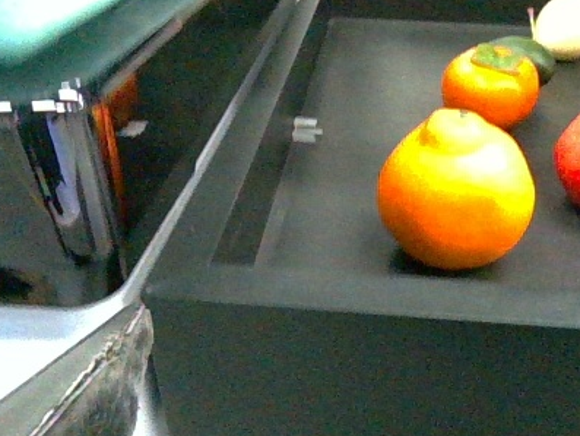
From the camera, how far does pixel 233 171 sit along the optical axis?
1.040ft

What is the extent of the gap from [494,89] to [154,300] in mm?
372

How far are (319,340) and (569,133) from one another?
0.887ft

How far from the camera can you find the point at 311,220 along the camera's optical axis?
39.9cm

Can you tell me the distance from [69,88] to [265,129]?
0.206m

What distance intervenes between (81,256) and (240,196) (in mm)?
111

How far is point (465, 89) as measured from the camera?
49.4cm

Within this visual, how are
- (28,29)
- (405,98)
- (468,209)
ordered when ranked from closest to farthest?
(28,29), (468,209), (405,98)

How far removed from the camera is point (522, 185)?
12.17 inches

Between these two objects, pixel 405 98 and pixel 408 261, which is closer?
pixel 408 261

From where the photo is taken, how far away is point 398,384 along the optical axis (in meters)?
0.231

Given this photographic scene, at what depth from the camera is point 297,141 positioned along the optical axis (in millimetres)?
511

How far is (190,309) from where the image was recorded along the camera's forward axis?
22.5 centimetres

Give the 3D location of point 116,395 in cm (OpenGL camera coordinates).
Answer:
(-2.6, -2.7, -9.0)

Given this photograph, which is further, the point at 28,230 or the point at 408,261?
the point at 408,261

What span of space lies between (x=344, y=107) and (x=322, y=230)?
22.9cm

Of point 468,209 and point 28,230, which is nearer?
point 28,230

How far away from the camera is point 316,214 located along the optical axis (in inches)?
16.02

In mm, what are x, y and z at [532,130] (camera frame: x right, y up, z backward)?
(228, 82, -530)

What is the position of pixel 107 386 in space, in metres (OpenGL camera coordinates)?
(-0.026, -0.024, -0.087)

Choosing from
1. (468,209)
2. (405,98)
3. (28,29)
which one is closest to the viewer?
(28,29)

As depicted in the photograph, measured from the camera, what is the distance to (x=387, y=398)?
0.771 feet

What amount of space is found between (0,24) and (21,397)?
147mm
